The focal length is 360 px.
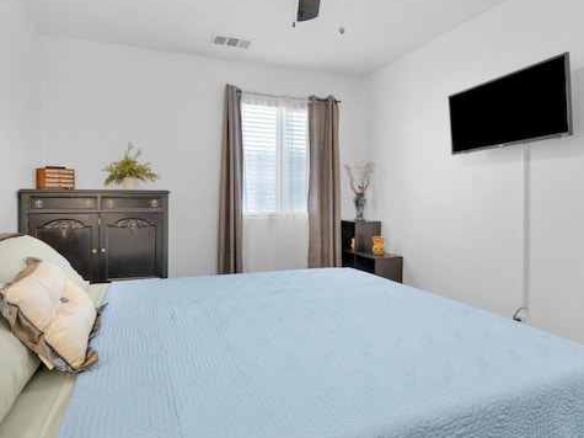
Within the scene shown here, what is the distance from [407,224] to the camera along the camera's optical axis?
391 centimetres

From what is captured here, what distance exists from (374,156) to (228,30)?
219cm

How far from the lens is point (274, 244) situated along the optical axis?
408 centimetres

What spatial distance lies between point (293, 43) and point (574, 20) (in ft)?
6.79

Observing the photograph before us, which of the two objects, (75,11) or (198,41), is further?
(198,41)

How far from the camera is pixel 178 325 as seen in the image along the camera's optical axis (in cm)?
139

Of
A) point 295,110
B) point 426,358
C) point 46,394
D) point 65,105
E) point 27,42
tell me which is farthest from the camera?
point 295,110

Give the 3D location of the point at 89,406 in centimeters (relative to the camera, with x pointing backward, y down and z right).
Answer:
(-83, 44, -48)

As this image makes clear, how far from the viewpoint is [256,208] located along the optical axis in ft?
13.1

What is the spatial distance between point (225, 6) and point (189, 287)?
217 cm

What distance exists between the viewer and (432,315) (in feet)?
5.31

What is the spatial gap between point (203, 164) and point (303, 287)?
2175mm

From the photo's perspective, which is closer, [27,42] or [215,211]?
[27,42]

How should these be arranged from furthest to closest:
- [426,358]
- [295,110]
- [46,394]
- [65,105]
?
1. [295,110]
2. [65,105]
3. [426,358]
4. [46,394]

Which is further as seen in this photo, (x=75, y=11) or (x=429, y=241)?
(x=429, y=241)

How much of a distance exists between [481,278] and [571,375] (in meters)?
2.17

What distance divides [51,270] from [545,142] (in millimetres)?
3080

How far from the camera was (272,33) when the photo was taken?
322 centimetres

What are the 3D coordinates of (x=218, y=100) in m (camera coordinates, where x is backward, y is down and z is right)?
(-3.75, -1.26, -0.79)

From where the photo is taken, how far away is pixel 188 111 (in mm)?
3636

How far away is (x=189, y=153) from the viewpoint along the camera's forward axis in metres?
3.66

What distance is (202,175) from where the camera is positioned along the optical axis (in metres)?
3.72

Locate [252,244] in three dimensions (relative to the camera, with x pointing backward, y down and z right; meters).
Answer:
(-3.98, 0.27, -0.44)
